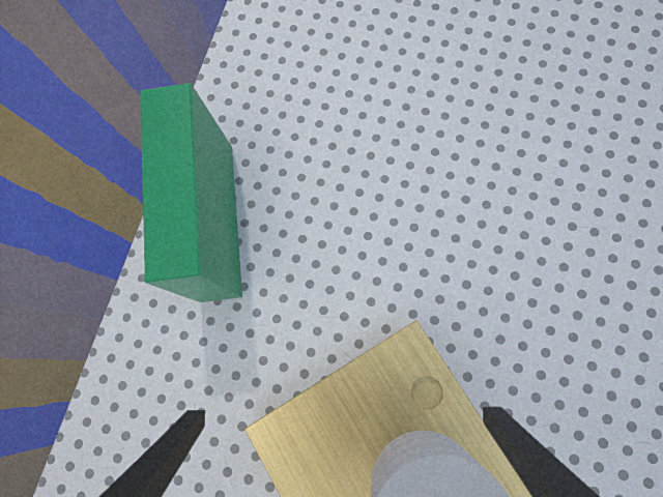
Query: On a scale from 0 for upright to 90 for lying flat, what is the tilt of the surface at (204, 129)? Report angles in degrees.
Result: 0°
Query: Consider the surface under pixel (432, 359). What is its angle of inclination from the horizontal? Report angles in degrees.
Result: 0°
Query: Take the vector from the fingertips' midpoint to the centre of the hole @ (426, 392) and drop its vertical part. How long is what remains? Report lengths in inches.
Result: 1.4 in
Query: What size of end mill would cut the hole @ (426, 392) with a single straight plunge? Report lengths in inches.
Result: 0.6 in
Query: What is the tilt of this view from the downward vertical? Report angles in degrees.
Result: 14°
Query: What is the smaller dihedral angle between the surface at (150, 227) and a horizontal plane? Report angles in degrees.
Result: 0°
